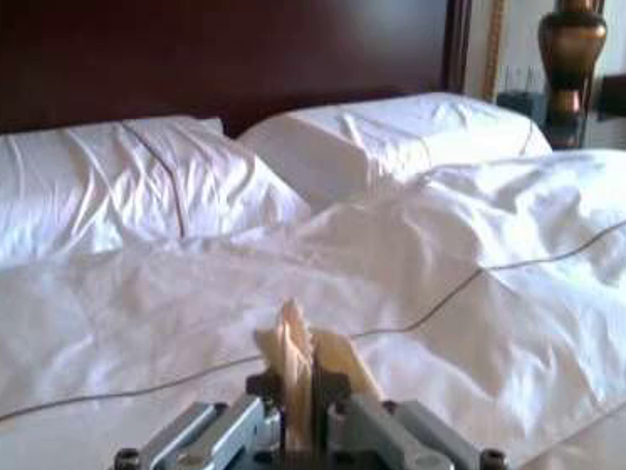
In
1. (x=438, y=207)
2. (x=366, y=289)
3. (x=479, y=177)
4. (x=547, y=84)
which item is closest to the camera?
(x=366, y=289)

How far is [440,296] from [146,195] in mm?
517

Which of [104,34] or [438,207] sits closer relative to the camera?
[438,207]

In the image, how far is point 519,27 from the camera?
6.947ft

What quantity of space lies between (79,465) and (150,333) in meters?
0.172

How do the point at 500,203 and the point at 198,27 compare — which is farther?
the point at 198,27

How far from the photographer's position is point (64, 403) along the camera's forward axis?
0.433m

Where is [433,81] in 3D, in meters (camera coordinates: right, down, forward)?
(0.404, -0.391, 1.874)

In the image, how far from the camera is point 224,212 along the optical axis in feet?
3.240

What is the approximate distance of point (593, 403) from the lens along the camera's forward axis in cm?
59.0

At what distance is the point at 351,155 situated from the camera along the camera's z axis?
1.173m

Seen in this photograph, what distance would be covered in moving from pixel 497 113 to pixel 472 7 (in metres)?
0.542

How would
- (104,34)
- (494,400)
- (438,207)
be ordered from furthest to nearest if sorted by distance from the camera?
(104,34)
(438,207)
(494,400)

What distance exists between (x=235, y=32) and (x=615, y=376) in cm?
106.4

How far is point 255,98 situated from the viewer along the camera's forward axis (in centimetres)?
147.4

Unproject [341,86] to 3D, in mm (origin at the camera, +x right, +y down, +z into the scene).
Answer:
(83, -336, 1644)

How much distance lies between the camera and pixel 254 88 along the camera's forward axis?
4.801 ft

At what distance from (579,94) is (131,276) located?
1799 mm

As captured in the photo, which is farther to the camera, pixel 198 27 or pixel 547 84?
pixel 547 84

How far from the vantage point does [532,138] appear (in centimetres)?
149.3

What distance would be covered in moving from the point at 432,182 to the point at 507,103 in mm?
989

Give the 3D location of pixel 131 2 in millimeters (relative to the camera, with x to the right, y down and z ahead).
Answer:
(-420, -404, 1216)

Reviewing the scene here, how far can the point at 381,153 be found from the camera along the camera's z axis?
1178 millimetres
